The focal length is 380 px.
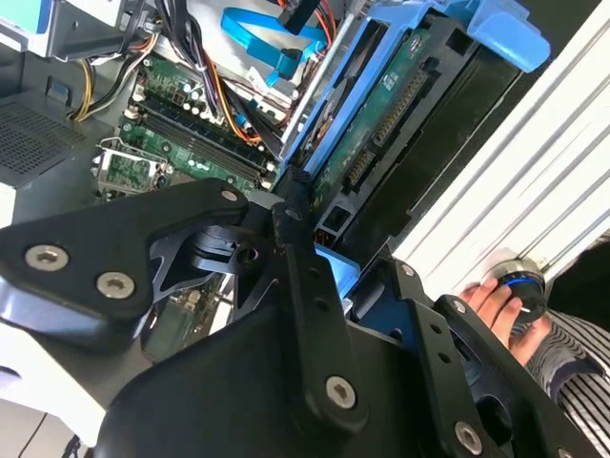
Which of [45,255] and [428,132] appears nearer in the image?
[45,255]

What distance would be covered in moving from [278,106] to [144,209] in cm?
26.6

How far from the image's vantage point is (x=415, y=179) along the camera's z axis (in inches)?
4.92

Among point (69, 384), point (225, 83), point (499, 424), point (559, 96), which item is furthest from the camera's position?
point (559, 96)

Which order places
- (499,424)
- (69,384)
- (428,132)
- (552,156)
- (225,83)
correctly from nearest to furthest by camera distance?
(69,384) → (499,424) → (428,132) → (225,83) → (552,156)

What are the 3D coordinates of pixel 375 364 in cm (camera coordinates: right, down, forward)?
(1.6, 3.1, 8.4)

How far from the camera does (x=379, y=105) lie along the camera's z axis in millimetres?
124

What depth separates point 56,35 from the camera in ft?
0.731

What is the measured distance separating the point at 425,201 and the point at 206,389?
0.092 meters

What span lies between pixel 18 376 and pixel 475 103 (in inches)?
5.11

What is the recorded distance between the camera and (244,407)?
6.3 centimetres

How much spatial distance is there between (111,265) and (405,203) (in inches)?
3.61

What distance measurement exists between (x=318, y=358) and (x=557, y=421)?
2.49 inches

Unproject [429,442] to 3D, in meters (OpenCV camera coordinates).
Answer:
(0.023, 0.040, 0.069)

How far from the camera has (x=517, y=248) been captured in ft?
1.502

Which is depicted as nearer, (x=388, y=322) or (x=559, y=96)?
(x=388, y=322)

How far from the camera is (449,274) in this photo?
0.486m

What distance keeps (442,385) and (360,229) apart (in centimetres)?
6.6

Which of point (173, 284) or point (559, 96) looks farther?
point (559, 96)

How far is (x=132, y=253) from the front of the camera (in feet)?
0.252

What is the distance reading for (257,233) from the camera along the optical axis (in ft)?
0.381

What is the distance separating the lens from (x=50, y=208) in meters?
0.342

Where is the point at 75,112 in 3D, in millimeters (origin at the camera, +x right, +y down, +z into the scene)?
(-231, -115, 379)
